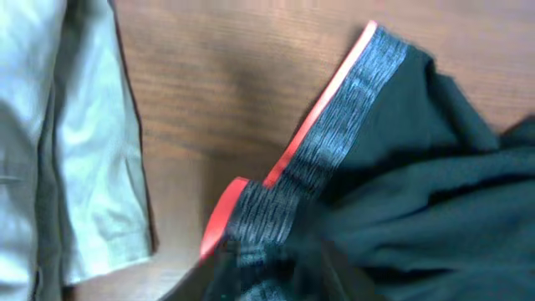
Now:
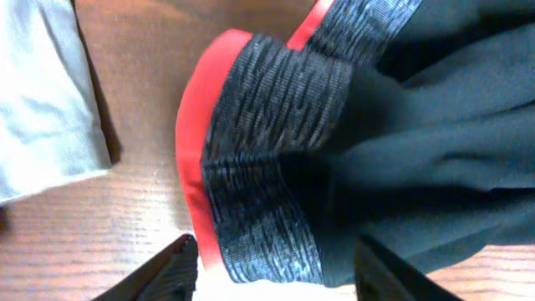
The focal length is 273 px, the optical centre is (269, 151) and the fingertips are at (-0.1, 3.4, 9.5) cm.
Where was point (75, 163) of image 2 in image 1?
[134, 253]
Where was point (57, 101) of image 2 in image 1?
[128, 213]
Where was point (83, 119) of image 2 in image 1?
[141, 224]
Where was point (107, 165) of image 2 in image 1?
[150, 253]
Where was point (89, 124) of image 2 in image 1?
[144, 227]
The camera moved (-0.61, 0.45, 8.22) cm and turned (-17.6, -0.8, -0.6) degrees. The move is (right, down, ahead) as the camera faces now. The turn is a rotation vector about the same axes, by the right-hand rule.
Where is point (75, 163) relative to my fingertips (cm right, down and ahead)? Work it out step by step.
In image 1: (134, 253)
Lens distortion: small
Corrected for the turn = (134, 253) rotated by (17.6, 0.8, 0.6) degrees = (146, 163)
Disparity in x = 146 - 75 = 71 px
Pixels from centre = 146 - 269 = -123 px
Depth = (focal length · move right - pixels from centre · move ahead) / disparity = (273 · (-0.61) - (-123) · 8.22) / 71 = (-166.53 - (-1011.06)) / 71 = 844.53 / 71 = 11.9 cm
Right of the camera = (x - centre x) · depth / focal length = (75 - 269) · 11.9 / 273 = -8.5 cm
Down from the camera = (y - centre y) · depth / focal length = (163 - 151) · 11.9 / 273 = 0.5 cm
From the fingertips = (right, down, depth) - fingertips = (-8.5, 0.5, 11.9) - (-0.1, 3.4, 9.5) = (-8.4, -2.9, 2.4) cm
Would the fingertips close on that exact spot? no
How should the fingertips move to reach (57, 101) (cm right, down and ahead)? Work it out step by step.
In image 1: (128, 213)
Lens distortion: small
Corrected for the turn = (128, 213) rotated by (17.6, 0.8, 0.6) degrees = (135, 127)
Disparity in x = 135 - 57 = 78 px
Pixels from centre = 135 - 269 = -134 px
Depth = (focal length · move right - pixels from centre · move ahead) / disparity = (273 · (-0.61) - (-134) · 8.22) / 78 = (-166.53 - (-1101.48)) / 78 = 934.95 / 78 = 12.0 cm
Right of the camera ≈ -9.5 cm
Down from the camera ≈ -2.2 cm
From the fingertips = (right, down, depth) - fingertips = (-9.5, -2.2, 12.0) - (-0.1, 3.4, 9.5) = (-9.4, -5.6, 2.5) cm
Would the fingertips close on that exact spot? no
